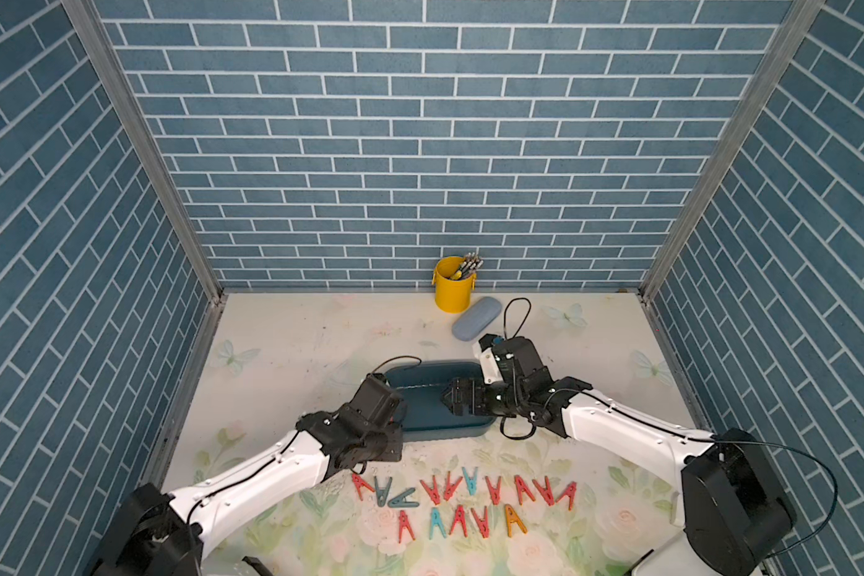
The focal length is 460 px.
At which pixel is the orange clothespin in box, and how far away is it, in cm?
(510, 513), 85.1 cm
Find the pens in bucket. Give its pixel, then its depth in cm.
(471, 262), 105.9 cm
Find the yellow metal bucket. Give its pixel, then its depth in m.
(452, 296), 1.160 m
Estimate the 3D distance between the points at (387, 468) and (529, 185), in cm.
68.9
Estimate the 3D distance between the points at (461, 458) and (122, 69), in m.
0.98
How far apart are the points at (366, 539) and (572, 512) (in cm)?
38.9
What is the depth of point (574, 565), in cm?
80.8
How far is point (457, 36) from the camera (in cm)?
79.7
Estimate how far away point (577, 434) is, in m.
0.62
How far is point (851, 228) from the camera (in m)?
0.69
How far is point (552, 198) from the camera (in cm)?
105.4
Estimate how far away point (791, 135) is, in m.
0.81
